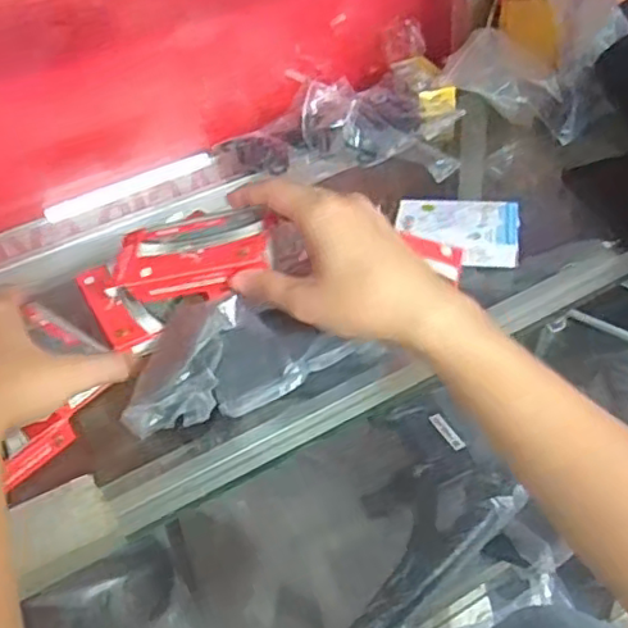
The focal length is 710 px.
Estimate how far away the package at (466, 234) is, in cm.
55.0
